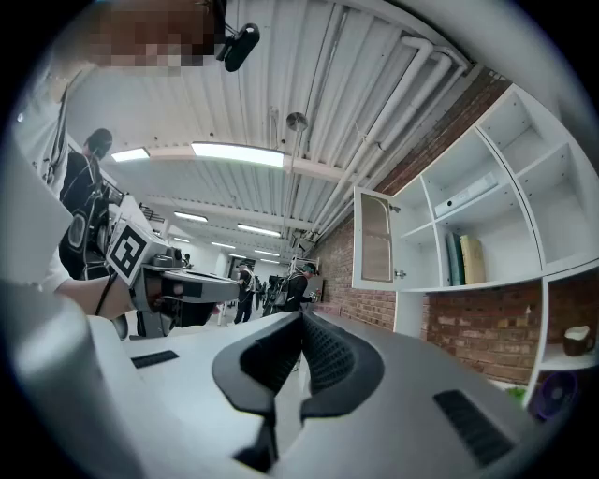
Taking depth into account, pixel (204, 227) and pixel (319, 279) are 442 centimetres apart.
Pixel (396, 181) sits 142 centimetres from the camera.
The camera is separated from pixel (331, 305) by 244 centimetres.
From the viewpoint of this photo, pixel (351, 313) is 189 centimetres away.
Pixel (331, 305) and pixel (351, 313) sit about 59 centimetres from each other.
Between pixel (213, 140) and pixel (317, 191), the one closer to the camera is pixel (213, 140).
